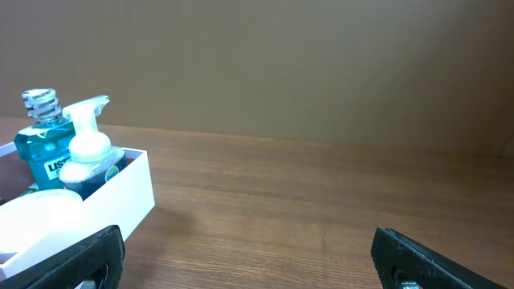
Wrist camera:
### Identify the one nearer the gripper fingertips: the box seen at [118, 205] or the teal bottle seen at [42, 140]. Use a full sentence.
Between the box and the teal bottle seen at [42, 140], the closer to the fingers is the box.

